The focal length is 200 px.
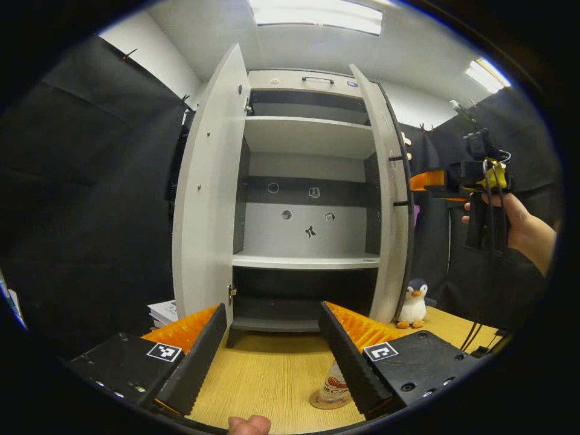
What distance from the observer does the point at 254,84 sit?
0.480 metres

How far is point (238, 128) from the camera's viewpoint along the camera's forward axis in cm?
41.1

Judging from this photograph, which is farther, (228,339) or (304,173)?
(304,173)

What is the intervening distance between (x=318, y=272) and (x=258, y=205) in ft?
1.171

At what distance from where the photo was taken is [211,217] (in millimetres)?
282

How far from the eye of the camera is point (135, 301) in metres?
0.586

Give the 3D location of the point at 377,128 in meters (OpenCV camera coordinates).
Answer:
(0.166, -0.186, 0.299)

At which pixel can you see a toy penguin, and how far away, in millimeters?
(413, 305), 561 millimeters

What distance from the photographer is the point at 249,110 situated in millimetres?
472

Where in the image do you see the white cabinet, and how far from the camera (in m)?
[307, 193], 0.710 m

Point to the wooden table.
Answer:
(262,374)

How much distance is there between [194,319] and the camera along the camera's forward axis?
10.7cm

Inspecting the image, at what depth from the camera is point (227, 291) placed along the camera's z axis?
365mm

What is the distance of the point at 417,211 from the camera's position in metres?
0.939

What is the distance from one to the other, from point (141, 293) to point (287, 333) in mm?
689

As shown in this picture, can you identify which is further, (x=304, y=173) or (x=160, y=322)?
(x=304, y=173)

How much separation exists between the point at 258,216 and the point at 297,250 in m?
0.201

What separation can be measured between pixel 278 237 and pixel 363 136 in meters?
0.493

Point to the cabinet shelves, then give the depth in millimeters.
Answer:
[304,261], 474 millimeters

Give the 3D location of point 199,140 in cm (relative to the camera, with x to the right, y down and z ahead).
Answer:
(-11.4, -11.4, 21.0)

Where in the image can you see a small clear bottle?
(335, 384)

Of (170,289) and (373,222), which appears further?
(170,289)
